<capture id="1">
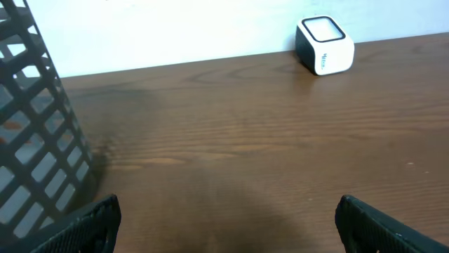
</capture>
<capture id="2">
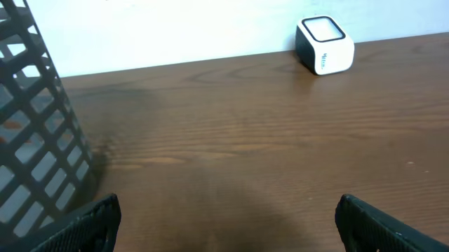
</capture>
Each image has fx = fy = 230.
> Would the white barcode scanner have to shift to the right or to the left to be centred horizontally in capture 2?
left
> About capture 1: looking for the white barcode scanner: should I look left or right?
right
